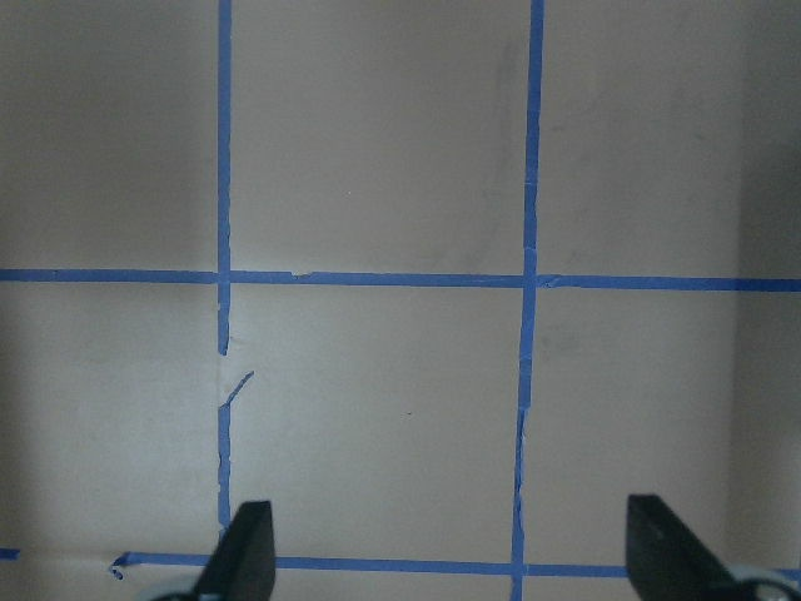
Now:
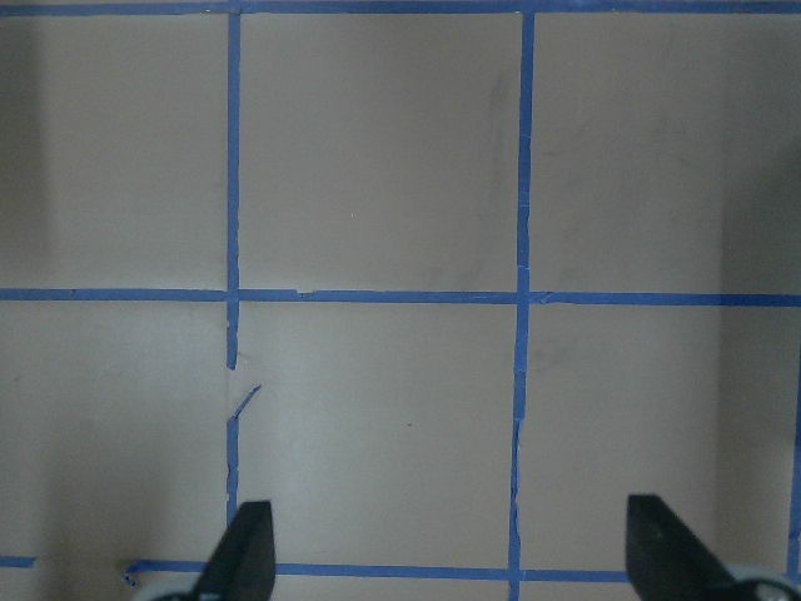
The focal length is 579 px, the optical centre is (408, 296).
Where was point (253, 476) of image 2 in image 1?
[246, 466]
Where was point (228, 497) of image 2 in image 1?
[220, 488]
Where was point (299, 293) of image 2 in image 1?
[294, 275]
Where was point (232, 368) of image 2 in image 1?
[223, 354]
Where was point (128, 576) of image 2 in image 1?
[115, 569]
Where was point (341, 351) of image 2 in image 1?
[338, 336]
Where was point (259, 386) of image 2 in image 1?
[252, 372]
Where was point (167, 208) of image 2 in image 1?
[154, 184]
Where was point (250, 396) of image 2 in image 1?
[243, 383]
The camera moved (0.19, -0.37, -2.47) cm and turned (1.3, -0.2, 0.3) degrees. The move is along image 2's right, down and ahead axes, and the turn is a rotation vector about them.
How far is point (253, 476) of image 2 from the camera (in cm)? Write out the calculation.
Match in image 1: (246, 466)
Lens distortion: small
Corrected for the turn = (246, 466) rotated by (-1.3, 0.2, -0.3) degrees = (248, 481)
Disparity in x = 248 - 253 = -5 px, too small to triangulate
Depth ~ 50.6 cm
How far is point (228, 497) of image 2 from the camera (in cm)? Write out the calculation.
Match in image 1: (220, 488)
Lens distortion: small
Corrected for the turn = (220, 488) rotated by (-1.3, 0.2, -0.3) degrees = (222, 503)
Disparity in x = 222 - 228 = -6 px, too small to triangulate
Depth ~ 50.8 cm
